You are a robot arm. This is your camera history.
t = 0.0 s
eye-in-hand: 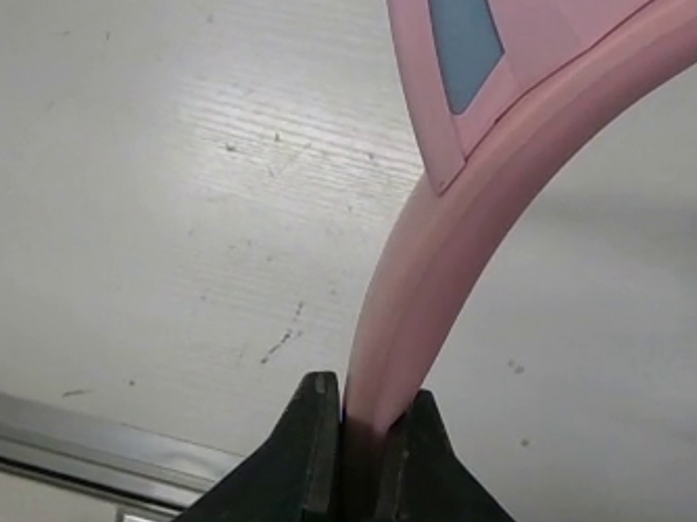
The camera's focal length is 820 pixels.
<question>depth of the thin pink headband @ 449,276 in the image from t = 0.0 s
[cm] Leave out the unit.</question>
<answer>11.7</answer>
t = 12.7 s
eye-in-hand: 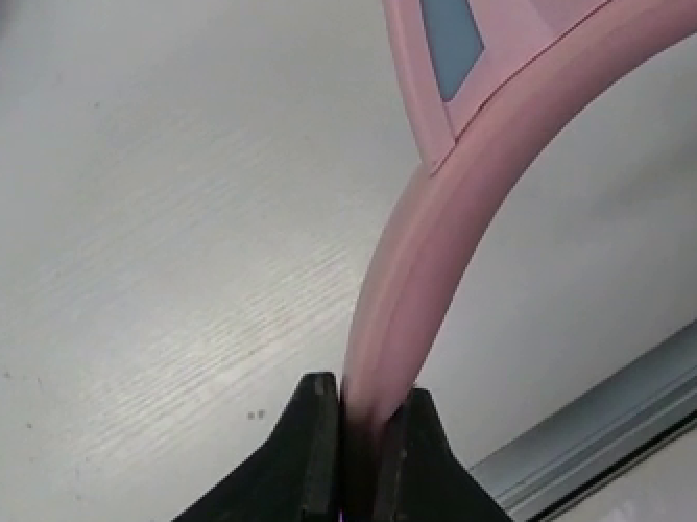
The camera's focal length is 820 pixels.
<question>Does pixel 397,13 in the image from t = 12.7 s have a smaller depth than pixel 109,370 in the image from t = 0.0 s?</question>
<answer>yep</answer>
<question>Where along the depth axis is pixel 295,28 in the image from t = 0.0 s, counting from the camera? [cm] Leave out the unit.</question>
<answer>43.9</answer>
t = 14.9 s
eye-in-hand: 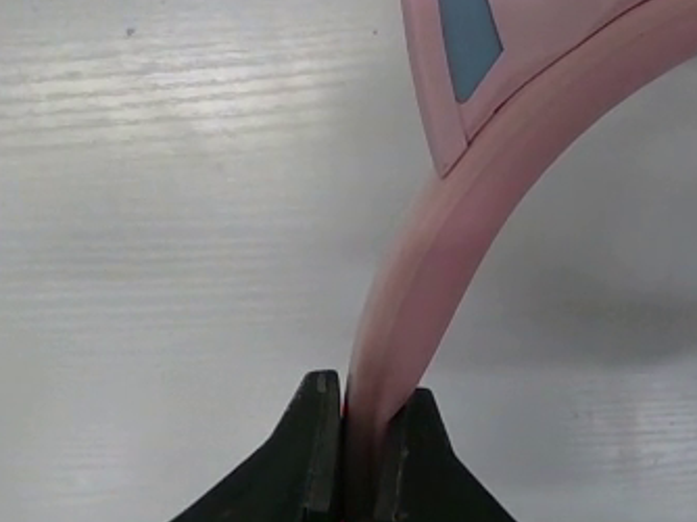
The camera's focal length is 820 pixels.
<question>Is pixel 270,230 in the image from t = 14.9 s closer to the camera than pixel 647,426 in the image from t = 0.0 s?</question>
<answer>yep</answer>
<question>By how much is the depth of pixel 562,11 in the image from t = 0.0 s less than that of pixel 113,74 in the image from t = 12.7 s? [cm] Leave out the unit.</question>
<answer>33.4</answer>
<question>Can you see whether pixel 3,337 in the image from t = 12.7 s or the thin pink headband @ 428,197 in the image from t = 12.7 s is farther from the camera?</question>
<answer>pixel 3,337 in the image from t = 12.7 s</answer>
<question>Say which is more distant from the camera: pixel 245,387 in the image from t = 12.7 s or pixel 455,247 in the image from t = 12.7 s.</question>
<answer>pixel 245,387 in the image from t = 12.7 s</answer>
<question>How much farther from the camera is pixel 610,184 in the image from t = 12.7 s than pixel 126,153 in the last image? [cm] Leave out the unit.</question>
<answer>12.7</answer>
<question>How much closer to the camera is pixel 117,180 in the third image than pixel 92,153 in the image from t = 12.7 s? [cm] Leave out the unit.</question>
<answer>15.5</answer>
